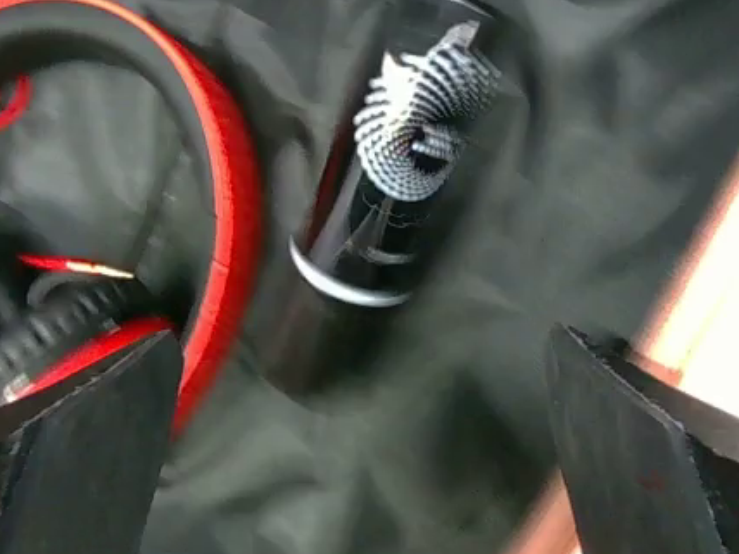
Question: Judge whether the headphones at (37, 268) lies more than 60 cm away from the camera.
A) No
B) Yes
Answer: A

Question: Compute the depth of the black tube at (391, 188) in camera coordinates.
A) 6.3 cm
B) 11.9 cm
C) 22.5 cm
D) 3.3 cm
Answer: C

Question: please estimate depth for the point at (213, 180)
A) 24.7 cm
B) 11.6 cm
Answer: A

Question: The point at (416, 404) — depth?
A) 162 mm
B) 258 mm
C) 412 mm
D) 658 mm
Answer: B

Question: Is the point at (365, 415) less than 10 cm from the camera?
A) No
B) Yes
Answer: A

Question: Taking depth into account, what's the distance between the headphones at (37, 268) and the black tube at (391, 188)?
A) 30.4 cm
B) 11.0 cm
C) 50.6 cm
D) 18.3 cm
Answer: D

